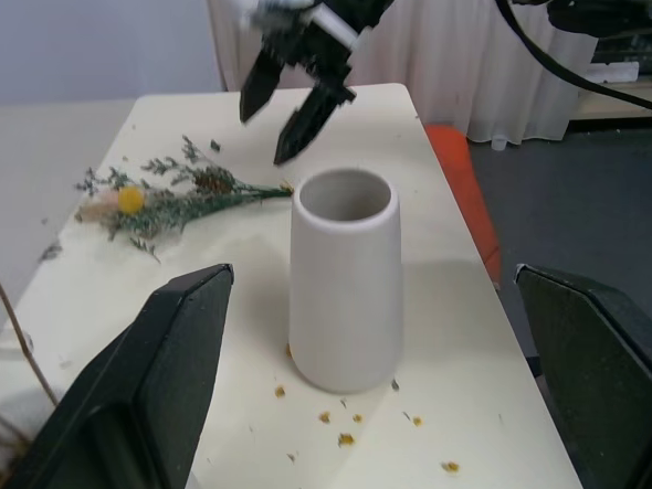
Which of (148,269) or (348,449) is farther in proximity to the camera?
(148,269)

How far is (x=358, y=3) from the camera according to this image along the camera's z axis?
1.019 ft

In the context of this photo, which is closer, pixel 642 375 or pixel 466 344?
pixel 642 375

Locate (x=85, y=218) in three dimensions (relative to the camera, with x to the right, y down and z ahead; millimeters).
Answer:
(-247, -27, 446)

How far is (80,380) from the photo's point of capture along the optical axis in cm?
6.1

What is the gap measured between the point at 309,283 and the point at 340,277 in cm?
2.0

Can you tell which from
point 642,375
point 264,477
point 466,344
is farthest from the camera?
point 466,344

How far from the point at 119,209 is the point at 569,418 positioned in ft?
1.333

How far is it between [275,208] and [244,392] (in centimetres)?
20.5

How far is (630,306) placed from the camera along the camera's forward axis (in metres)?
0.073

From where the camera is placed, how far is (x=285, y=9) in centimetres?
30.3

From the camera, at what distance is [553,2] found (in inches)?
11.87

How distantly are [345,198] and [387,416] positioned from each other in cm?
14.4

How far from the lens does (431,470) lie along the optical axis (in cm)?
25.4

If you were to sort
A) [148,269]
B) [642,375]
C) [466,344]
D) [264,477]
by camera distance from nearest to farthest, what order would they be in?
[642,375], [264,477], [466,344], [148,269]

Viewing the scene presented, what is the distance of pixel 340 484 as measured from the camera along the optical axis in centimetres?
25.1

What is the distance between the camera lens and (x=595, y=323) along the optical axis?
0.074 m

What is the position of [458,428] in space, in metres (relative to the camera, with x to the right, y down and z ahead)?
(0.083, 0.117, 0.271)

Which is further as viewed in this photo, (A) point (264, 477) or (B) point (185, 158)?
(B) point (185, 158)

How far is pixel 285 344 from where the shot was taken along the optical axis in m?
0.322

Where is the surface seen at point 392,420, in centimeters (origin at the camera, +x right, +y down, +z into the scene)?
(4.3, 11.3, 27.7)

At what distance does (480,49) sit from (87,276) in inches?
54.06

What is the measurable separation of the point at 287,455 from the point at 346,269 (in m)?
0.127
